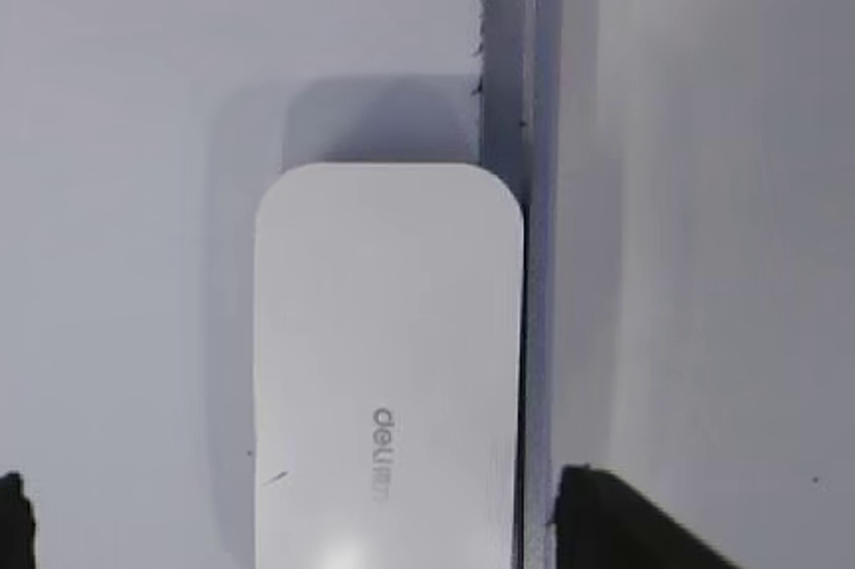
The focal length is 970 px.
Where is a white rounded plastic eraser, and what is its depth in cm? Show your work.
Position in the image: (387, 264)
Opposite edges: (256, 430), (514, 430)
Apparent size = 514 − 256 = 258 px
Real size ≈ 5.9 cm
Distance from the camera = focal length × real size / apparent size = 970 × 5.9 / 258 = 22.2 cm
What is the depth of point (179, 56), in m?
0.246
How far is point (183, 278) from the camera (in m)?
0.257
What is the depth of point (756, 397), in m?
0.258
